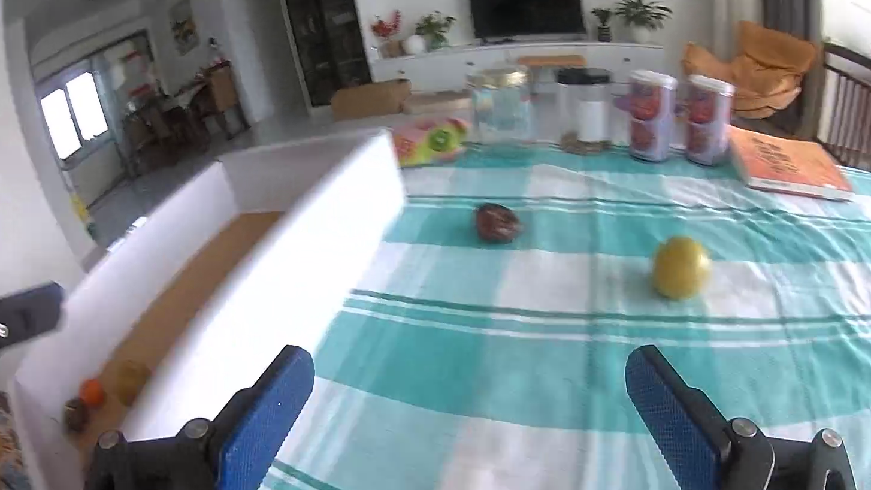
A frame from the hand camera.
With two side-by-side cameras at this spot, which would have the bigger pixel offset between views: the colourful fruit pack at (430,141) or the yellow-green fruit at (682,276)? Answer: The yellow-green fruit.
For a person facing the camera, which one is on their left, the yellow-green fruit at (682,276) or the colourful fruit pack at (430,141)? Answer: The yellow-green fruit.
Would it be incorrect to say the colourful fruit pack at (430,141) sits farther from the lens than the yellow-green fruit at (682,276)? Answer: No.
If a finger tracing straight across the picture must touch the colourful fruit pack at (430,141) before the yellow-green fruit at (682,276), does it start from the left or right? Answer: Left.
